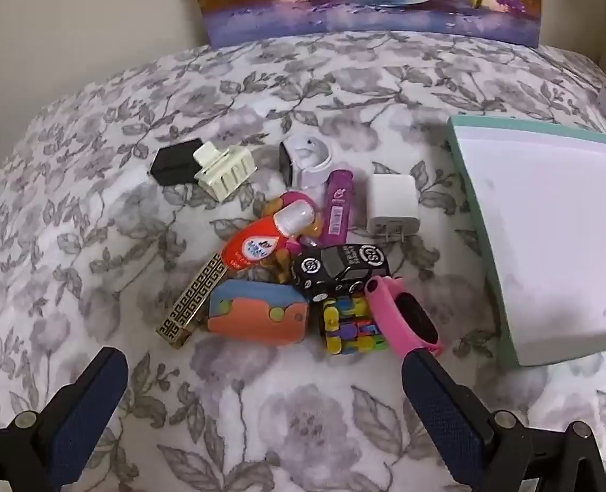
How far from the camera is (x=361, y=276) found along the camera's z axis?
0.21 meters

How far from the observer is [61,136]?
17.39 inches

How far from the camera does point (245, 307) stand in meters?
0.21

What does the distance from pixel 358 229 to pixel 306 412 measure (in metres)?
0.15

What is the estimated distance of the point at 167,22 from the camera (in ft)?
1.56

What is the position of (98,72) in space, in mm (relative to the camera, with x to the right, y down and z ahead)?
(-440, -398, 544)

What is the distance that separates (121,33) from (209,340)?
2.078 ft

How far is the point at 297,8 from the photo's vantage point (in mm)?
418

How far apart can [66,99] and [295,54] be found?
0.52 meters

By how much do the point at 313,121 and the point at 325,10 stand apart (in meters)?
0.26

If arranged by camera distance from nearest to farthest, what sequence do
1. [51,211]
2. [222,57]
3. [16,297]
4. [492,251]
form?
[492,251], [16,297], [51,211], [222,57]

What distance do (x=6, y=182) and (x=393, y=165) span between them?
0.66m

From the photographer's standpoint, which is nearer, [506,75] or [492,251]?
[492,251]

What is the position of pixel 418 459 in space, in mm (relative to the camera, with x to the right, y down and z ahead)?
(81, 138, 170)

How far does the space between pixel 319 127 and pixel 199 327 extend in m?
0.23

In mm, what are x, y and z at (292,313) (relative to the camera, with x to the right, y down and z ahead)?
(-7, 44, 209)

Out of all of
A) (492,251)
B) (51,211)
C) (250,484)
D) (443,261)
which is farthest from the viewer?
(51,211)

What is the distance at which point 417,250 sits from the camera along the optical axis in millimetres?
247

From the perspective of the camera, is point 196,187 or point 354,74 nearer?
point 196,187

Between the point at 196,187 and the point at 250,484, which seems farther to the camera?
the point at 196,187

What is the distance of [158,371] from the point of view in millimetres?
223

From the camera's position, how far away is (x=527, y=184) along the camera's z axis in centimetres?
25.9

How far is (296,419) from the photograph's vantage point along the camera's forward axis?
7.71 inches
